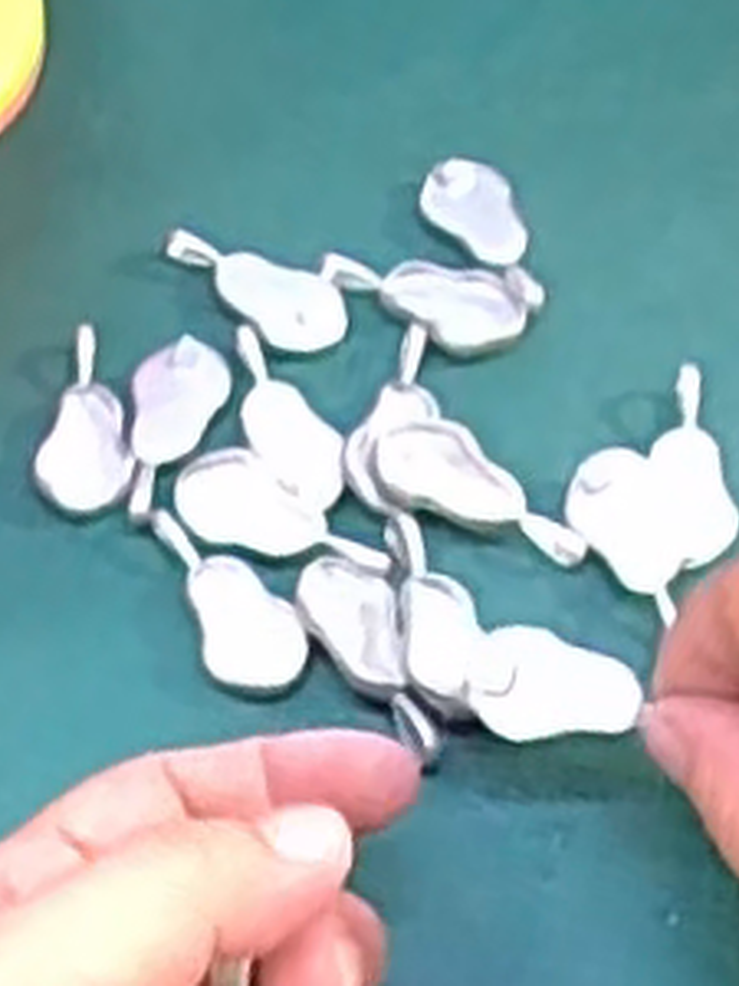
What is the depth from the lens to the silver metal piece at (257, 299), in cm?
37.8
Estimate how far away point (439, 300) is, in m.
0.373
